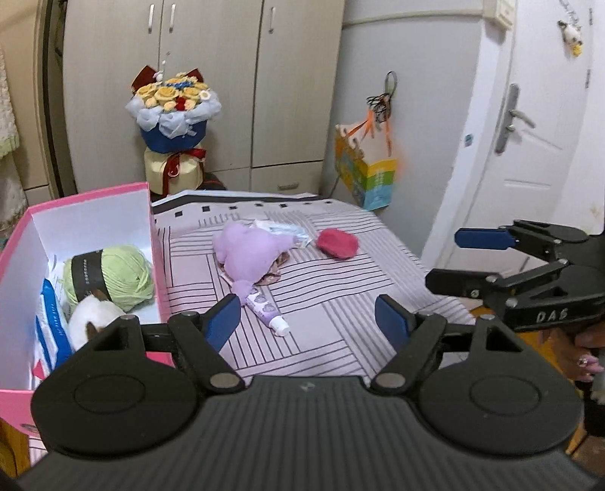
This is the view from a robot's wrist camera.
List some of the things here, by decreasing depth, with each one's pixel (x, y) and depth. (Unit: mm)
beige wardrobe: [270, 65], 906 mm
white door: [299, 43], 899 mm
colorful gift bag: [365, 162], 785 mm
white door: [219, 38], 763 mm
flower bouquet: [172, 115], 609 mm
white door: [107, 43], 577 mm
blue white packet: [302, 239], 434 mm
red pouch: [338, 243], 422 mm
purple plush toy: [247, 254], 343 mm
purple white tube: [267, 312], 315 mm
green yarn ball: [127, 274], 262 mm
white plush toy: [93, 313], 195 mm

